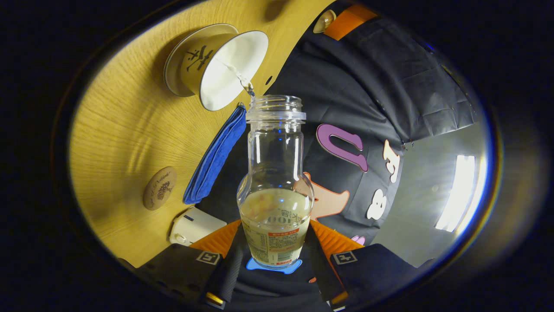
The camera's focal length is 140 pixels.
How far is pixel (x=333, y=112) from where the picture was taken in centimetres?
That's 72.1 centimetres.
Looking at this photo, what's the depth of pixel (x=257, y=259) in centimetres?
10.9 centimetres.
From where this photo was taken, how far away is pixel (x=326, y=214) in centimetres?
It's about 62.8 centimetres away.
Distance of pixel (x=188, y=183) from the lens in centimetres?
About 32.1 centimetres from the camera.
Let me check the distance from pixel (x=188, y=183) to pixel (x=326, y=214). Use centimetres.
They're about 63.0 centimetres apart.
